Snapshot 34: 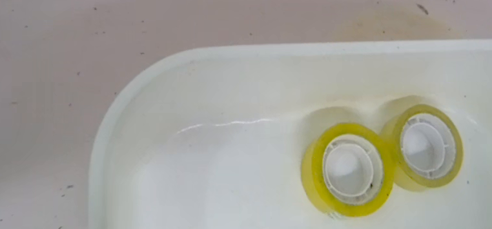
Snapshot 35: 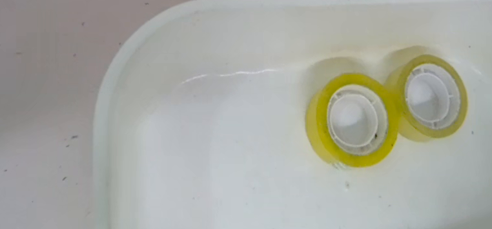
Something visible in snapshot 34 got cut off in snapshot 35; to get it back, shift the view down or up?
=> Up.
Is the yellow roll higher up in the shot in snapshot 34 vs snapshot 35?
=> No.
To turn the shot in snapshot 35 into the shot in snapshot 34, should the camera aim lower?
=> No.
